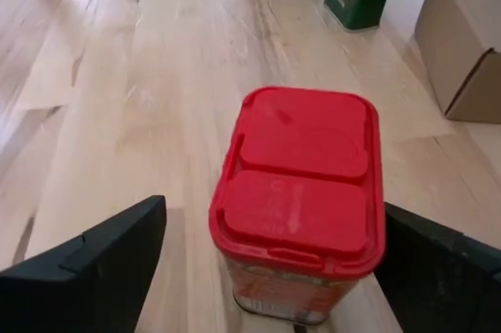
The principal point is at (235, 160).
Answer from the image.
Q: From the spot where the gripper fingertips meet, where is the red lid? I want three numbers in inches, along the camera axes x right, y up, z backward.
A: (0.2, 0.2, 1.3)
